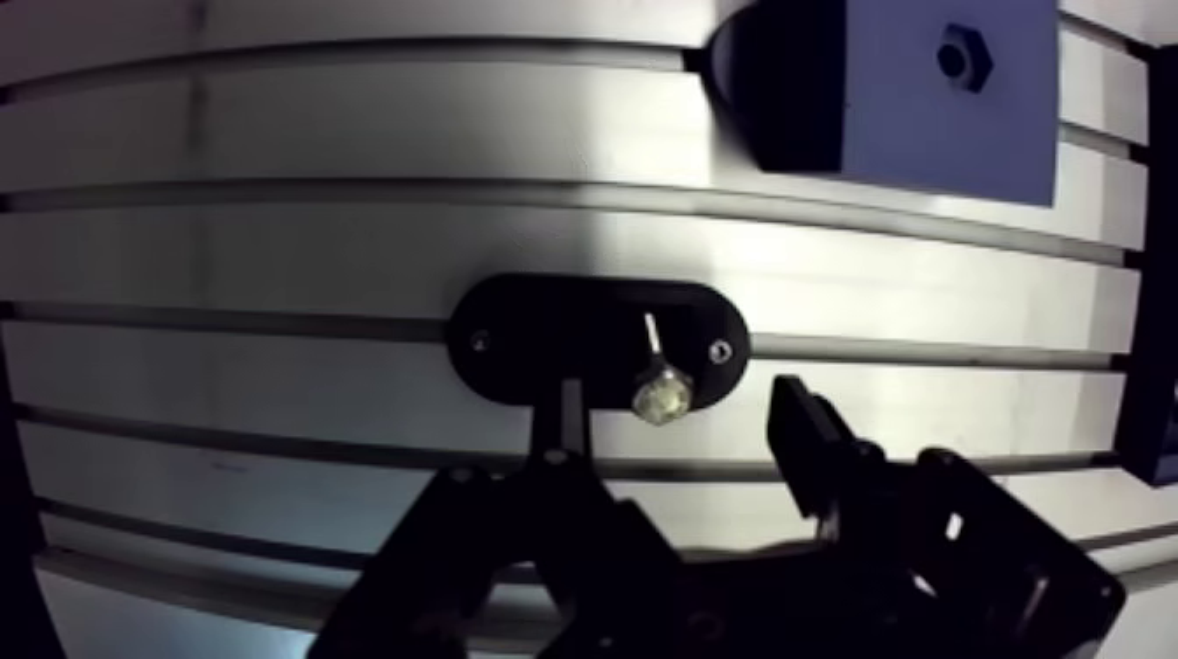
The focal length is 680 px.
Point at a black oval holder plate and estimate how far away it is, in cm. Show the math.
Location: (542, 328)
Edge pixels: (445, 336), (748, 350)
Apparent size = √((748 − 445)² + (350 − 336)²) = 303 px
True size ≈ 10.4 cm
Depth = focal length × true size / apparent size = 680 × 10.4 / 303 = 23.3 cm
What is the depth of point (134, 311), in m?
0.239
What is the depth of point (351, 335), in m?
0.241
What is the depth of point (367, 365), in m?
0.240
